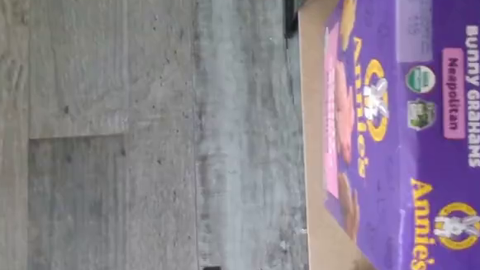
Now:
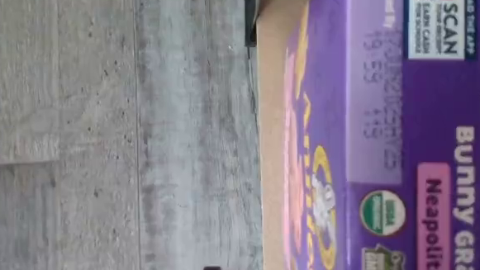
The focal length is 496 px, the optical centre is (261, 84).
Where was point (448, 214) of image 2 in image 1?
[462, 79]
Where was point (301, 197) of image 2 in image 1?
[352, 116]
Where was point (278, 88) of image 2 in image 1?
[317, 64]
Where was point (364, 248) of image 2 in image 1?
[409, 101]
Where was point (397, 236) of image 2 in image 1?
[430, 93]
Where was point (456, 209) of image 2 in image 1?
[467, 76]
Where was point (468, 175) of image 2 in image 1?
[474, 55]
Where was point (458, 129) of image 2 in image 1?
[468, 27]
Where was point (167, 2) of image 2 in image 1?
[218, 2]
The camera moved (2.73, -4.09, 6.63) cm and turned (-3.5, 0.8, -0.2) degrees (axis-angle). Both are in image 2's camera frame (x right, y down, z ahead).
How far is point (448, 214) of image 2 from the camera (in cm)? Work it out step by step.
Same point in image 1: (462, 79)
Lens distortion: small
Without the rotation = (462, 79) rotated by (3.5, -0.8, 0.2) degrees = (455, 49)
Shift in y = 49 − 214 = -165 px
Pixels from centre = 49 − 84 = -35 px
Depth = (focal length × move down − pixels from centre × move ahead) ÷ shift = (496 × (-4.09) − (-35) × 6.63) ÷ (-165) = (-2028.64 − (-232.05)) ÷ (-165) = -1796.59 ÷ (-165) = 10.9 cm
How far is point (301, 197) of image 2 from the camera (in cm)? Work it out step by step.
Same point in image 1: (352, 116)
Lens distortion: small
Without the rotation = (352, 116) rotated by (3.5, -0.8, 0.2) degrees = (345, 86)
Shift in y = 86 − 197 = -111 px
Pixels from centre = 86 − 84 = 2 px
Depth = (focal length × move down − pixels from centre × move ahead) ÷ shift = (496 × (-4.09) − 2 × 6.63) ÷ (-111) = (-2028.64 − 13.26) ÷ (-111) = -2041.9 ÷ (-111) = 18.4 cm
